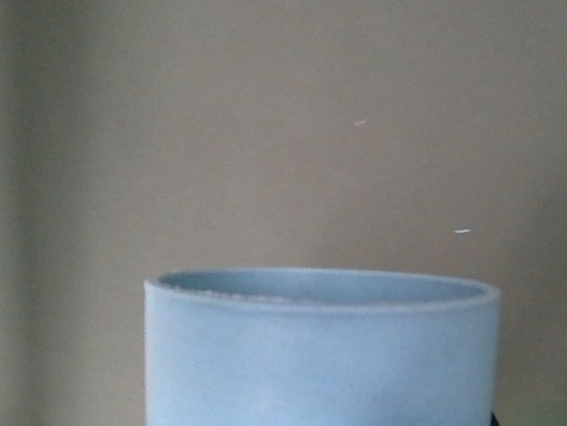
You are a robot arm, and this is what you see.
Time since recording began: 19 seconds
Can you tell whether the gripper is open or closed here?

No, the gripper can't be clearly seen

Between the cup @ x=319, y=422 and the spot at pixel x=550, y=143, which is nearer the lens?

the cup @ x=319, y=422

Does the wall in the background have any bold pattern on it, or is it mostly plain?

Mostly plain

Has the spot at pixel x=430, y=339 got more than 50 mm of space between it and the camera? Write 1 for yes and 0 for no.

1

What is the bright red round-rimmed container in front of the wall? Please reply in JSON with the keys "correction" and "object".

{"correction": "The container is pale blue, not bright red", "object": "a cup-like container"}

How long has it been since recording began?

19 seconds

